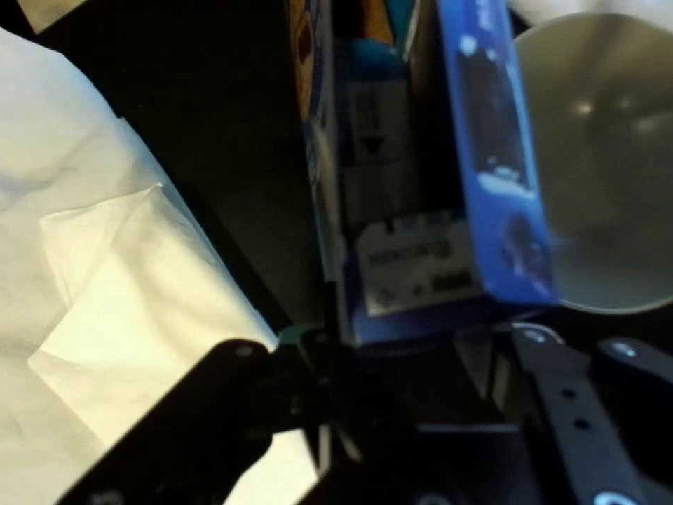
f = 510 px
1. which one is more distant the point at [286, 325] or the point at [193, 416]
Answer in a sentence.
The farther one is the point at [286, 325].
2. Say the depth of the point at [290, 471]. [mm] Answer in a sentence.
Its depth is about 275 mm.
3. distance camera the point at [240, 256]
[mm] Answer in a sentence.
It's roughly 317 mm from the lens.
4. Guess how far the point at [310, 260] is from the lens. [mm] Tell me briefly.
321 mm, roughly.
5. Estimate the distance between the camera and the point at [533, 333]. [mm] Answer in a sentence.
The camera is 137 mm from the point at [533, 333].
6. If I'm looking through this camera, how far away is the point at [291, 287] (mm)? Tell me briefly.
Around 318 mm.
